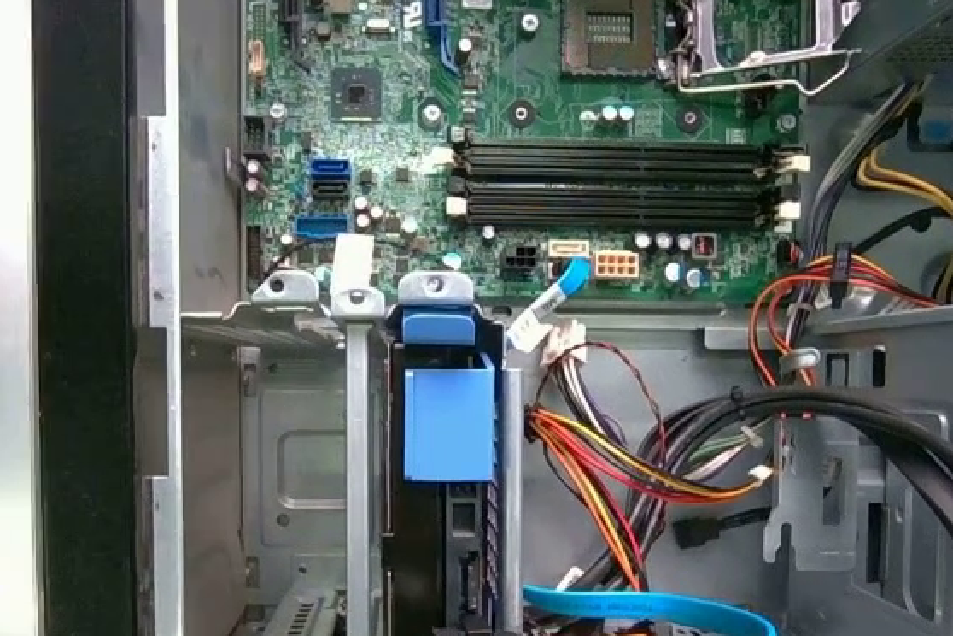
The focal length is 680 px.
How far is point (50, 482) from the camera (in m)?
0.14
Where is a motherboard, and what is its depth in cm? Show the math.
Location: (499, 129)
Opposite edges: (245, 143), (795, 143)
Apparent size = 795 - 245 = 550 px
Physical size ~ 24.0 cm
Distance = focal length * physical size / apparent size = 680 * 24.0 / 550 = 29.7 cm
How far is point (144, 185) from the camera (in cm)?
14.1
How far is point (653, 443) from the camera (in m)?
0.27
